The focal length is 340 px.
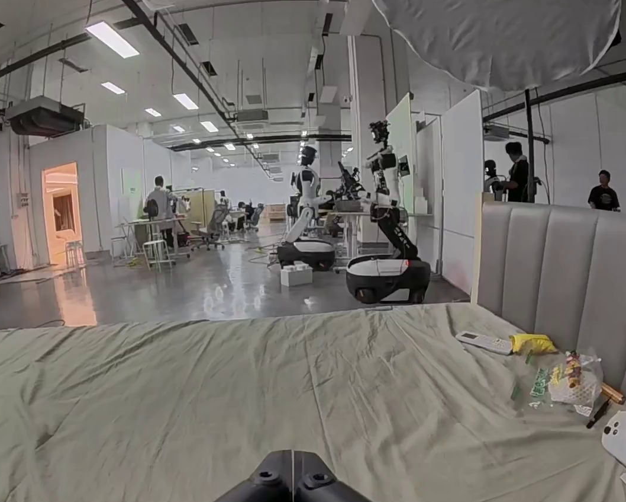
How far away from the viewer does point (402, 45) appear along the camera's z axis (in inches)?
224.73

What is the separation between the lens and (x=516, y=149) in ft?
11.520

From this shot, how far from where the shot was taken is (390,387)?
23.05 inches

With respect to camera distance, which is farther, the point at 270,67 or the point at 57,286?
the point at 270,67

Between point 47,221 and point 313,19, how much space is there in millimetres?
6951

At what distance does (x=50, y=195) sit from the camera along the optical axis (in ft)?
19.969

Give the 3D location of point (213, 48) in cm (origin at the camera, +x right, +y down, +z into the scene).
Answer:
(-206.0, -449.7, 640.0)

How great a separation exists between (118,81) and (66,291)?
16.325 ft

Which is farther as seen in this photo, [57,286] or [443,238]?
[57,286]

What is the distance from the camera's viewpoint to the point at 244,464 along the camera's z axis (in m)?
0.388

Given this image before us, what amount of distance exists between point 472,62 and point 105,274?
5.620m

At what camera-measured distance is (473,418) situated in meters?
0.464

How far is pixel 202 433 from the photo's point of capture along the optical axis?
453 mm

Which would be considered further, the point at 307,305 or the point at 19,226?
the point at 19,226

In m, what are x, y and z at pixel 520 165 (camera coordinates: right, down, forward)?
(2.430, -1.103, 3.467)

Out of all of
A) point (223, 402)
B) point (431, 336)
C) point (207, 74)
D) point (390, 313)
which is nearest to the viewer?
point (223, 402)

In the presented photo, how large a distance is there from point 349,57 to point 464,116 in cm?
410.8

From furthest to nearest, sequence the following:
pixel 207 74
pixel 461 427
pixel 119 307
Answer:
1. pixel 207 74
2. pixel 119 307
3. pixel 461 427

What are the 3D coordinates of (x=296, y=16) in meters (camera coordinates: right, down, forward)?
(-0.247, -4.609, 5.629)

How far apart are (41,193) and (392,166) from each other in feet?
24.203

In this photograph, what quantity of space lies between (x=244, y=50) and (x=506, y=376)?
25.588 feet

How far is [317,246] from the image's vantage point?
13.488ft

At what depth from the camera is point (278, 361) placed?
709 mm
